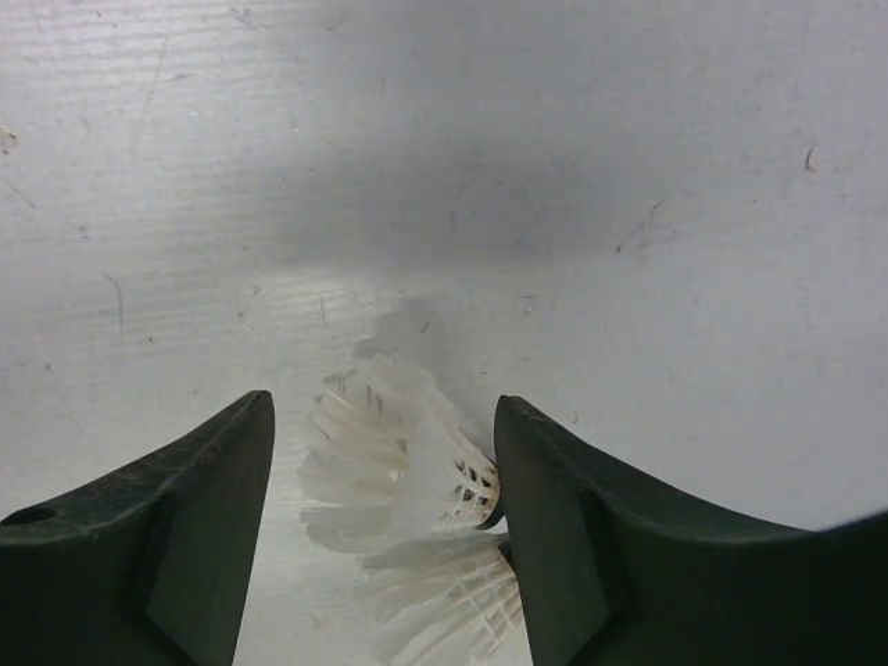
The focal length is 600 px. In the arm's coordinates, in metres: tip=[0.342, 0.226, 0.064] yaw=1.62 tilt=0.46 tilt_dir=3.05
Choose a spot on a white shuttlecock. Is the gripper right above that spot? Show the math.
White shuttlecock: pixel (396, 468)
Spot straight below the gripper: (371, 311)
Offset right in the picture ≈ 0.006 m
Offset up in the picture ≈ -0.046 m
Picture right, in the arm's axes = (cos(yaw), sin(yaw)) = (cos(1.62), sin(1.62)) = (-0.049, 0.999)
Picture up, in the arm's axes = (-sin(yaw), cos(yaw)) = (-0.999, -0.049)
Move = offset right × picture right + offset up × picture up = 0.006 × (-0.049, 0.999) + (-0.046) × (-0.999, -0.049) = (0.046, 0.008) m
New position = tip + move = (0.342, 0.226) + (0.046, 0.008) = (0.388, 0.234) m
Distance to move = √(0.046² + 0.008²) = 0.047 m
Lined up (within 0.02 m)? 0.047 ≥ 0.02, so no
